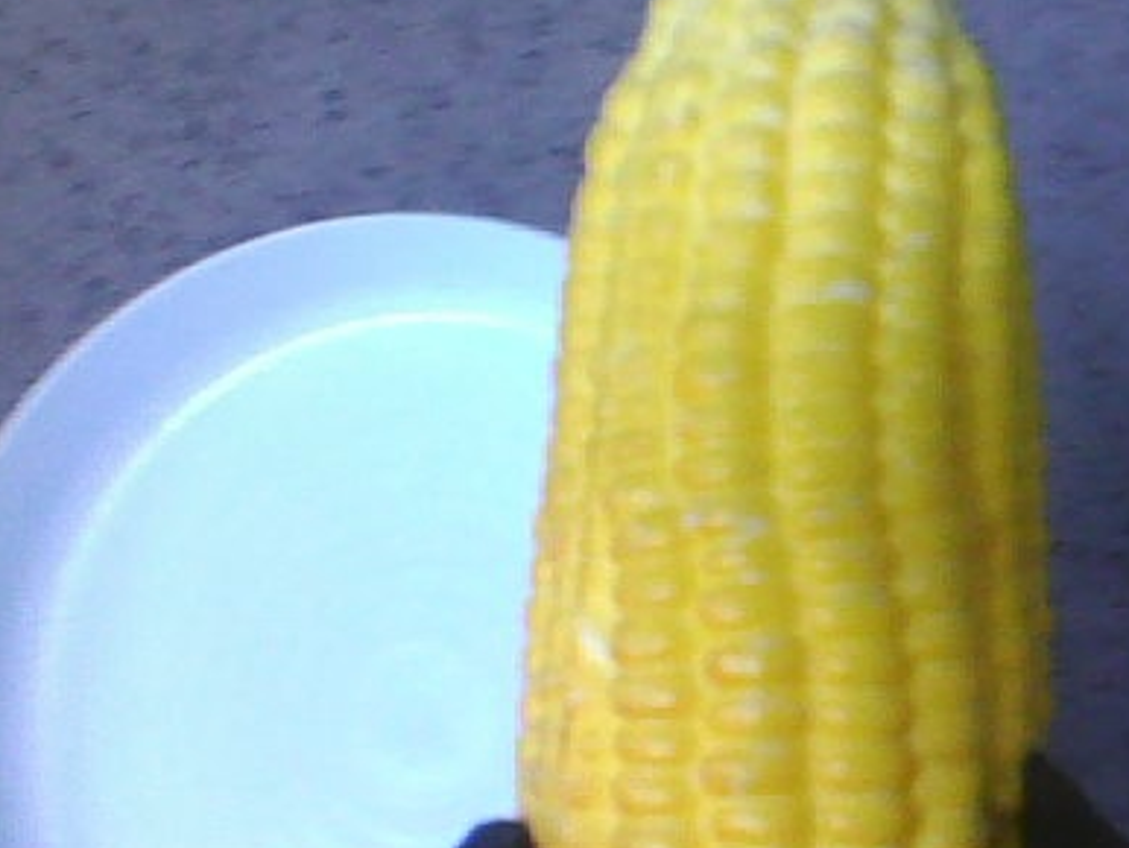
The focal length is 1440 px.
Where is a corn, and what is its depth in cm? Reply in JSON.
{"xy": [785, 709], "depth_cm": 10.2}
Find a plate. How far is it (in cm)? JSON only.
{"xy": [214, 676], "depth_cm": 27.5}
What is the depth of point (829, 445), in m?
0.106
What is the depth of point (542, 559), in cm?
11.8
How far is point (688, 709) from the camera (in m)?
0.103
